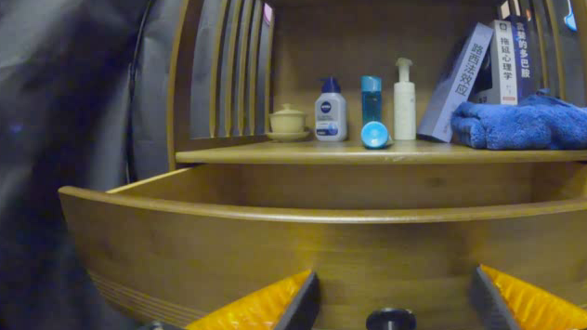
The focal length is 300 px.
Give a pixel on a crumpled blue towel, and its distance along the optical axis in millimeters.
(528, 125), 249 millimeters
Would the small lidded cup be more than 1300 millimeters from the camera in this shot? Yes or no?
no
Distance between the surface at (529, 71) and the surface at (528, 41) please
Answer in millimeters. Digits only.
67
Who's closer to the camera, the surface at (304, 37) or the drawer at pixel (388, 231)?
drawer at pixel (388, 231)
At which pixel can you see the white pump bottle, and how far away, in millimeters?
(403, 100), 559 millimeters
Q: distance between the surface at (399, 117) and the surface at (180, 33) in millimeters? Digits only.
440
